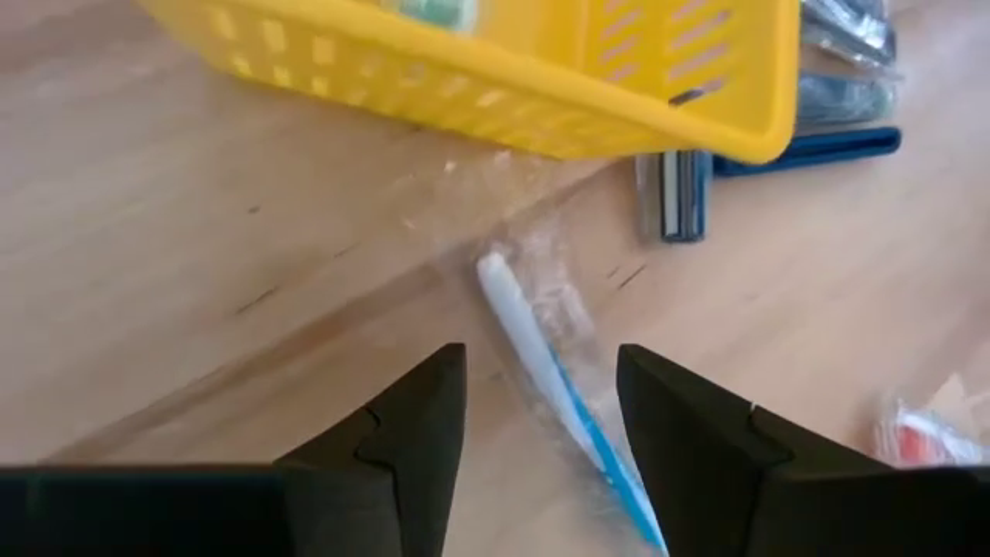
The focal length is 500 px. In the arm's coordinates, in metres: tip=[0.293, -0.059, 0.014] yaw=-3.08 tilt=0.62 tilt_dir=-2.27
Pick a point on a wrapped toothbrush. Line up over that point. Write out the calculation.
Wrapped toothbrush: at (549, 389)
Going straight down, the gripper lands at: (515, 365)
Error right in the picture ~ 0.010 m
Error up in the picture ~ -0.006 m
Picture right, in the arm's axes = (cos(yaw), sin(yaw)) = (cos(-3.08), sin(-3.08)) = (-0.998, -0.062)
Picture up, in the arm's axes = (-sin(yaw), cos(yaw)) = (0.062, -0.998)
Move = error right * picture right + error up * picture up = 0.010 * (-0.998, -0.062) + (-0.006) * (0.062, -0.998) = (-0.010, 0.005) m
Target = tip + move = (0.293, -0.059) + (-0.010, 0.005) = (0.283, -0.054) m
Length of the move = sqrt((-0.010)**2 + 0.005**2) = 0.011 m
Lined up before the move (within 0.02 m)? 0.011 < 0.02, so yes
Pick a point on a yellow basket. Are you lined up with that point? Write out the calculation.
Yellow basket: at (511, 70)
Going straight down, the gripper lands at: (515, 365)
Error right in the picture ~ -0.029 m
Error up in the picture ~ 0.042 m
Picture right, in the arm's axes = (cos(yaw), sin(yaw)) = (cos(-3.08), sin(-3.08)) = (-0.998, -0.062)
Picture up, in the arm's axes = (-sin(yaw), cos(yaw)) = (0.062, -0.998)
Move = error right * picture right + error up * picture up = -0.029 * (-0.998, -0.062) + 0.042 * (0.062, -0.998) = (0.032, -0.040) m
Target = tip + move = (0.293, -0.059) + (0.032, -0.040) = (0.325, -0.099) m
Length of the move = sqrt(0.032**2 + (-0.040)**2) = 0.051 m
Lined up (within 0.02 m)? 0.051 >= 0.02, so no
